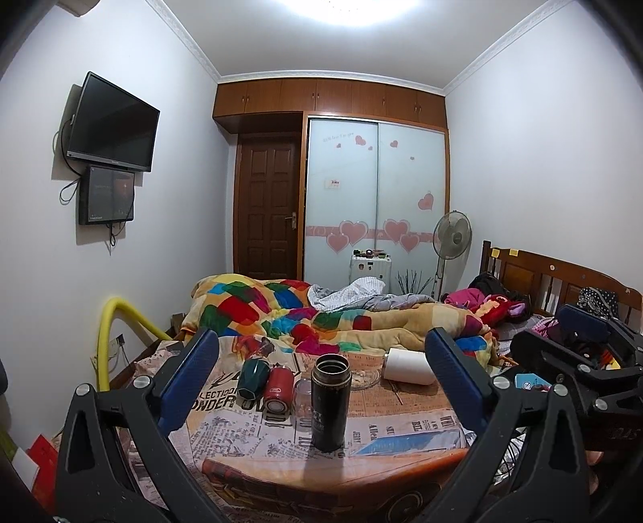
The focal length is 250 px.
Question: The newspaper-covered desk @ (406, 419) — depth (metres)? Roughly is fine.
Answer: 0.43

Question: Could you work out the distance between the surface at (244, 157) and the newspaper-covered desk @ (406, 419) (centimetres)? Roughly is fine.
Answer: 313

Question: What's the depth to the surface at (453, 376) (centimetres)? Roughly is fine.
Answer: 9

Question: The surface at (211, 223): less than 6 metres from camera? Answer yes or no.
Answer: yes

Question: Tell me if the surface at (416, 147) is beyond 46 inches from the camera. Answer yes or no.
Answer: yes

